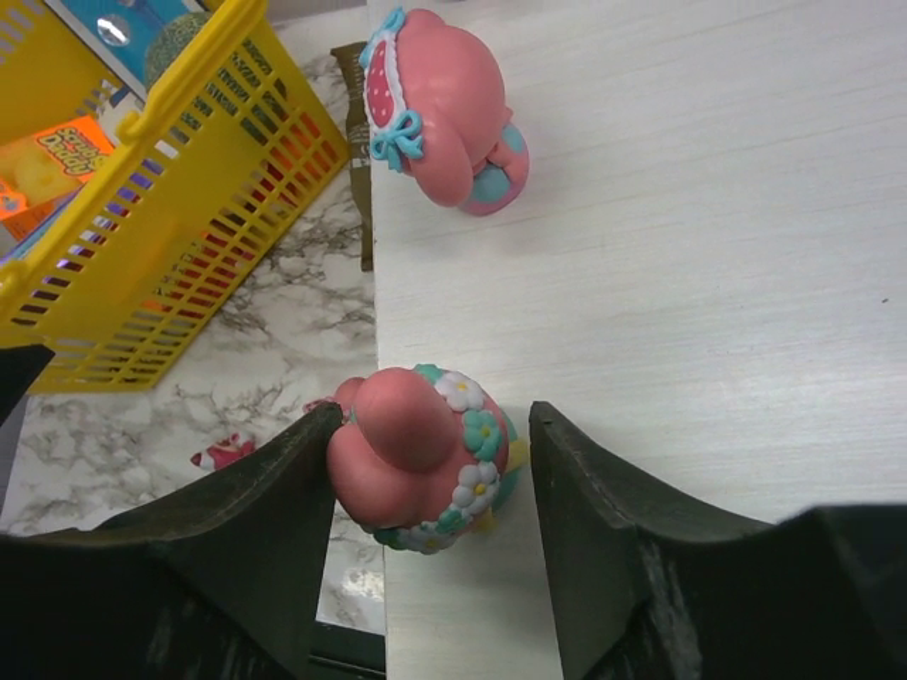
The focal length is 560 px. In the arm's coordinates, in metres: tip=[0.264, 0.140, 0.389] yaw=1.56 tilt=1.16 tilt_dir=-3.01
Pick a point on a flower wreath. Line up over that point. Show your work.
Flower wreath: at (476, 489)
Where the gripper would land: (434, 416)
Offset right in the image: about 0.014 m
Offset up in the image: about -0.020 m
Image right, in the arm's axes = (cos(yaw), sin(yaw)) = (cos(1.56), sin(1.56)) = (0.011, 1.000)
Image up, in the arm's axes = (-sin(yaw), cos(yaw)) = (-1.000, 0.011)
Move = offset right * image right + offset up * image up = 0.014 * (0.011, 1.000) + (-0.020) * (-1.000, 0.011) = (0.020, 0.014) m
Target = tip + move = (0.264, 0.140) + (0.020, 0.014) = (0.284, 0.154) m
Distance to move = sqrt(0.020^2 + 0.014^2) = 0.024 m
Lined up to begin with (within 0.02 m)? 0.024 >= 0.02, so no
